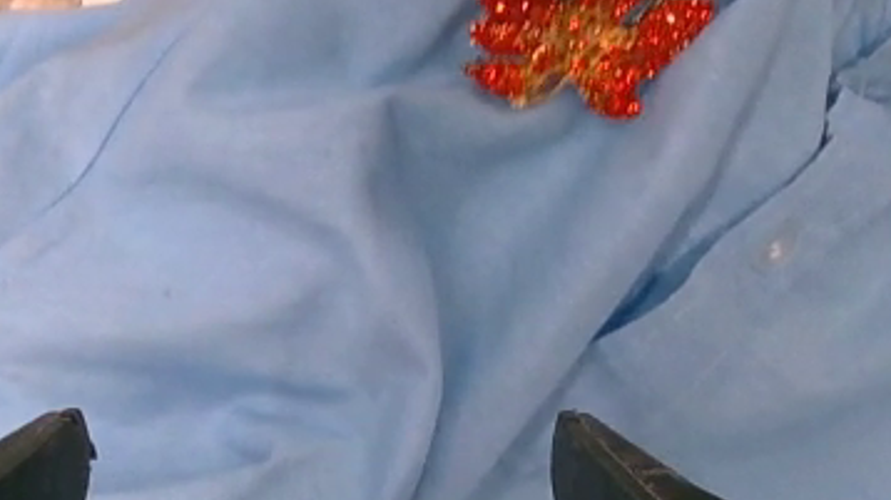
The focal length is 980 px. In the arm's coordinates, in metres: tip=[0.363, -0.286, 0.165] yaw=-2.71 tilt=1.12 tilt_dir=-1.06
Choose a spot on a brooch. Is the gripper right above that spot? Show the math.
Brooch: at (591, 23)
Going straight down, the gripper lands at: (367, 466)
Gap right in the picture ≈ 0.048 m
Gap up in the picture ≈ 0.080 m
Picture right, in the arm's axes = (cos(yaw), sin(yaw)) = (cos(-2.71), sin(-2.71)) = (-0.908, -0.418)
Picture up, in the arm's axes = (-sin(yaw), cos(yaw)) = (0.418, -0.908)
Move = gap right × picture right + gap up × picture up = 0.048 × (-0.908, -0.418) + 0.080 × (0.418, -0.908) = (-0.010, -0.093) m
Target = tip + move = (0.363, -0.286) + (-0.010, -0.093) = (0.353, -0.379) m
Distance to move = √((-0.010)² + (-0.093)²) = 0.094 m
Lined up (within 0.02 m)? 0.094 ≥ 0.02, so no
